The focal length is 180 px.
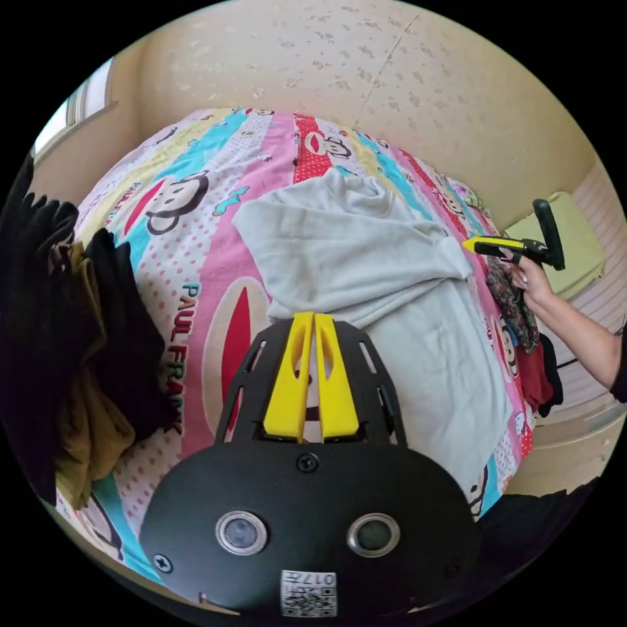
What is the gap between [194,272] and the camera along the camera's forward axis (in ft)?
0.652

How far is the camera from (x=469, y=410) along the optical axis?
24.0cm

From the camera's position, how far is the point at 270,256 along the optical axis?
21.6cm

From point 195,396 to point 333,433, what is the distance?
16.7 cm

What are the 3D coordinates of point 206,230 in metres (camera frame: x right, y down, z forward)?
(-0.161, -0.132, 0.225)

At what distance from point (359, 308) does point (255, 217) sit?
190 millimetres

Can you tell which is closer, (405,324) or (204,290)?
(204,290)

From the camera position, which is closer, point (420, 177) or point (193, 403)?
point (193, 403)

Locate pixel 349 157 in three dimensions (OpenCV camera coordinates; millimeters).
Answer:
(112, -546, 468)

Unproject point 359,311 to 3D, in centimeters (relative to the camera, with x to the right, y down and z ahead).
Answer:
(5.8, -1.2, 23.8)

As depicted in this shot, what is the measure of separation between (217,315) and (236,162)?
15.00 inches

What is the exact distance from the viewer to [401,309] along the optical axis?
266 mm

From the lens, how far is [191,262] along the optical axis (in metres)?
0.202

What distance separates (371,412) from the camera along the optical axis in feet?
0.218

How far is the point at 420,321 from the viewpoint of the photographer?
0.271 meters

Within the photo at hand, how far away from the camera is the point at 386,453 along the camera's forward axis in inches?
1.87

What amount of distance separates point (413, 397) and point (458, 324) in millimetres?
186

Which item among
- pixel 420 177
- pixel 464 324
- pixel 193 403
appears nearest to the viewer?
pixel 193 403

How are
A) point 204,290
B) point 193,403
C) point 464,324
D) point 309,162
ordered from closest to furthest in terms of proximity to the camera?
point 193,403 < point 204,290 < point 464,324 < point 309,162

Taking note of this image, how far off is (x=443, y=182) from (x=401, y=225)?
3.551 ft

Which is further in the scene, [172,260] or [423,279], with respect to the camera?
[423,279]

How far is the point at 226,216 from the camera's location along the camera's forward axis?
0.240m

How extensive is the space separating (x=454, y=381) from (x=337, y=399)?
0.977 feet
